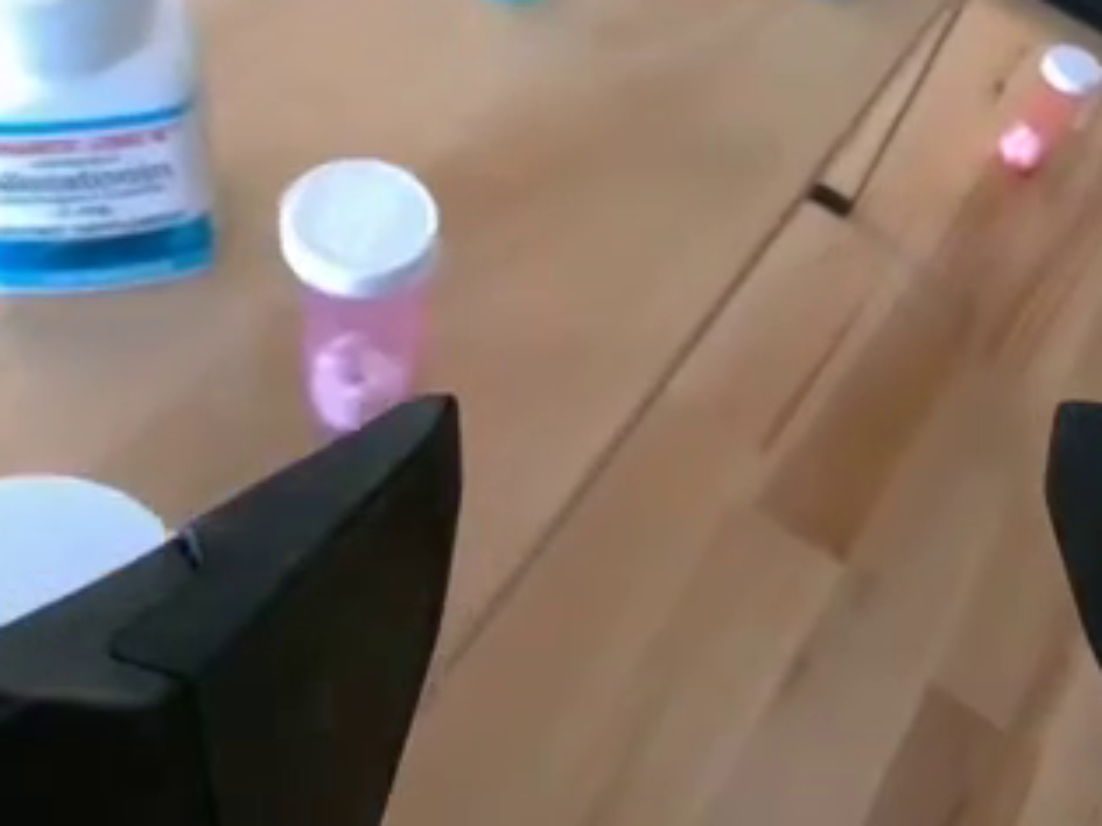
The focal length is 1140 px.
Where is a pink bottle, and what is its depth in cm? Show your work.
Pixel: (362, 225)
Edge pixels: (305, 303), (429, 281)
Apparent size = sqrt((429 - 305)^2 + (303 - 281)^2) = 126 px
Physical size ≈ 2.2 cm
Depth = focal length * physical size / apparent size = 1140 * 2.2 / 126 = 19.9 cm
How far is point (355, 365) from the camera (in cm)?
21.9
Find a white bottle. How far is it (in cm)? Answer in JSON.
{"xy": [43, 68], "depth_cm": 19.6}
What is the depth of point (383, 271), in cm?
19.4
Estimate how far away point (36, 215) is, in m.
0.224
